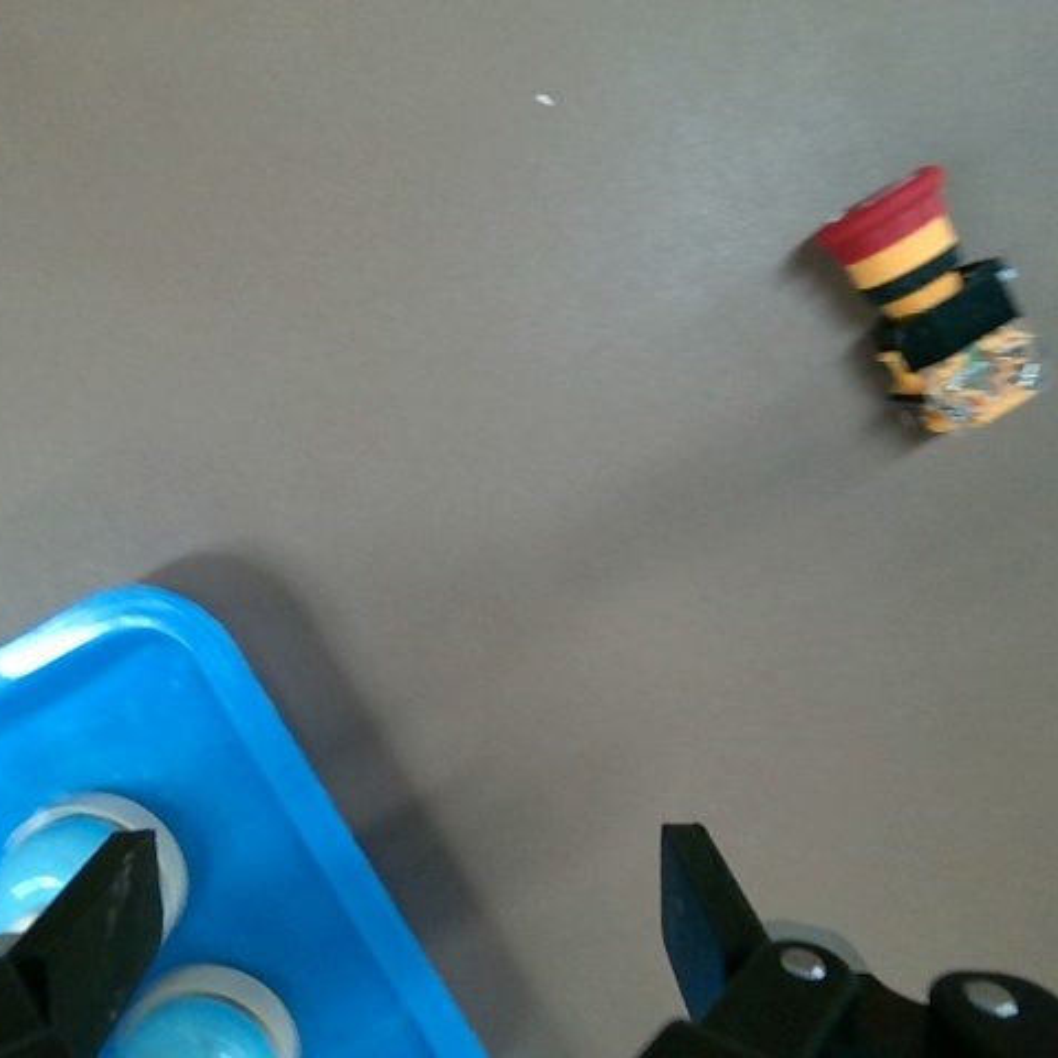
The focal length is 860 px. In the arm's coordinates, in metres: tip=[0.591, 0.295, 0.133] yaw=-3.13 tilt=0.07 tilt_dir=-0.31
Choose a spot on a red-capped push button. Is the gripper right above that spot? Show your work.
Red-capped push button: pixel (924, 300)
Spot straight below the gripper: (457, 664)
Offset right in the picture ~ 0.146 m
Offset up in the picture ~ 0.119 m
Picture right, in the arm's axes = (cos(yaw), sin(yaw)) = (cos(-3.13), sin(-3.13)) = (-1.000, -0.012)
Picture up, in the arm's axes = (-sin(yaw), cos(yaw)) = (0.012, -1.000)
Move = offset right * picture right + offset up * picture up = 0.146 * (-1.000, -0.012) + 0.119 * (0.012, -1.000) = (-0.145, -0.121) m
New position = tip + move = (0.591, 0.295) + (-0.145, -0.121) = (0.446, 0.174) m
Distance to move = sqrt((-0.145)**2 + (-0.121)**2) = 0.189 m
Lined up (within 0.02 m)? 0.189 >= 0.02, so no
